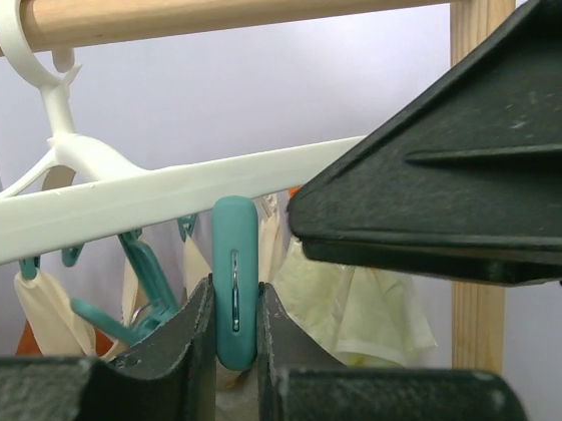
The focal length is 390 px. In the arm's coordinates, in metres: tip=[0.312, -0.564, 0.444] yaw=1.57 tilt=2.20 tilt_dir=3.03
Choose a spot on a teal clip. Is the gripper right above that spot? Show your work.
Teal clip: at (234, 291)
Going straight down, the gripper lands at: (241, 289)
Error right in the picture ≈ 0.000 m
Error up in the picture ≈ -0.021 m
Picture right, in the arm's axes = (cos(yaw), sin(yaw)) = (cos(1.57), sin(1.57)) = (0.001, 1.000)
Picture up, in the arm's axes = (-sin(yaw), cos(yaw)) = (-1.000, 0.001)
Move = error right × picture right + error up × picture up = 0.000 × (0.001, 1.000) + (-0.021) × (-1.000, 0.001) = (0.021, 0.000) m
Goal = tip + move = (0.312, -0.564) + (0.021, 0.000) = (0.333, -0.564) m
Distance to move = √(0.021² + 0.000²) = 0.021 m
Lined up (within 0.02 m)? 0.021 ≥ 0.02, so no
